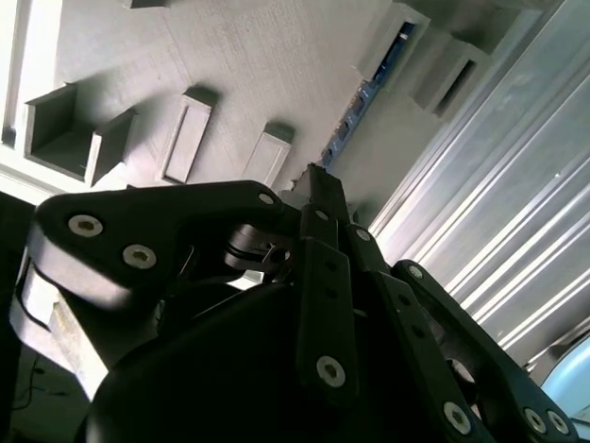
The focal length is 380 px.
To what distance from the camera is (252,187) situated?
0.388 ft

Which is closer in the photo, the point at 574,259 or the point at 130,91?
the point at 130,91

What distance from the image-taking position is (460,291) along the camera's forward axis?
0.938 ft

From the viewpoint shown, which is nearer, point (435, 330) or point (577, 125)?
point (435, 330)

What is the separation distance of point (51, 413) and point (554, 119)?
2.133 m

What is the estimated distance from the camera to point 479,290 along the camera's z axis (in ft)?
0.933

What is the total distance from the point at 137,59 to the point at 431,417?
207 millimetres

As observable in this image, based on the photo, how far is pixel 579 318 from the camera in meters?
0.296

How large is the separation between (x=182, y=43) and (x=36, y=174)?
139mm

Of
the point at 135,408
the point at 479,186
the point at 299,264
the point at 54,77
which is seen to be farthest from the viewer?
the point at 479,186

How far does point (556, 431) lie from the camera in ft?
0.277

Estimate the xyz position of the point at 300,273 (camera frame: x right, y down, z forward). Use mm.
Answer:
(1, 13, 91)

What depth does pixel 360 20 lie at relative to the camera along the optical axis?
18.5 centimetres

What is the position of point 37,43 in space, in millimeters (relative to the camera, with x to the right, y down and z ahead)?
(-141, -97, 199)

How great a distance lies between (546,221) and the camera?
9.86 inches

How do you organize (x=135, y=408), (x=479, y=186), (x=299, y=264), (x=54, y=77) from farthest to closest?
(x=479, y=186) > (x=54, y=77) > (x=299, y=264) > (x=135, y=408)

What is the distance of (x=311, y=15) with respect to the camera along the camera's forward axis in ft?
0.602

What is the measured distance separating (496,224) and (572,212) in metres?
0.049

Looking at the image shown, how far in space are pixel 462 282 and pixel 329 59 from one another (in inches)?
7.47

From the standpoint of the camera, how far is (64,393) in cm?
160.2

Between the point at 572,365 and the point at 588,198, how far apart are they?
0.120 meters

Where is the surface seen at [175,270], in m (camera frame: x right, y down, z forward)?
(-0.026, 0.011, 0.081)

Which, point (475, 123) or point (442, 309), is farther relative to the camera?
point (475, 123)
